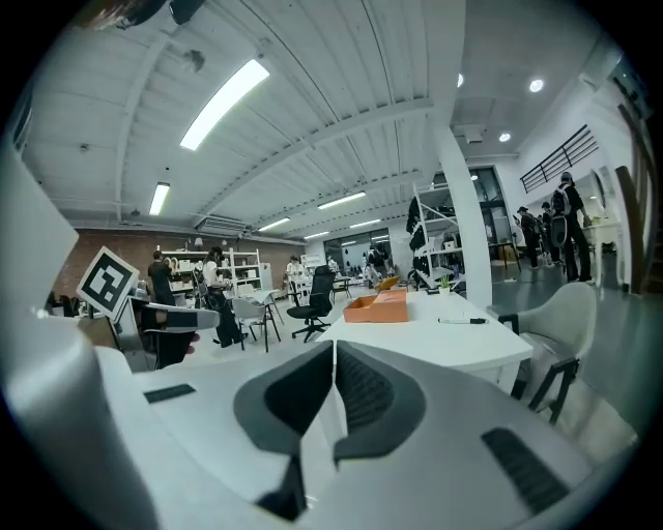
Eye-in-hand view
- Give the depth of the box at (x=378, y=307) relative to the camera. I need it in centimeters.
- 59.0 cm
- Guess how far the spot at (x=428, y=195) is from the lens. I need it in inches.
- 78.8 in
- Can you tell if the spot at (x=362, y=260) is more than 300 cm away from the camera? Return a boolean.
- True
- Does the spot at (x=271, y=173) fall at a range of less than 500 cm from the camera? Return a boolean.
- True
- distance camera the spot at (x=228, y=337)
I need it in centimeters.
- 218.2 cm
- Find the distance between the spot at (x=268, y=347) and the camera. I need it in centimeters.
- 209.5 cm
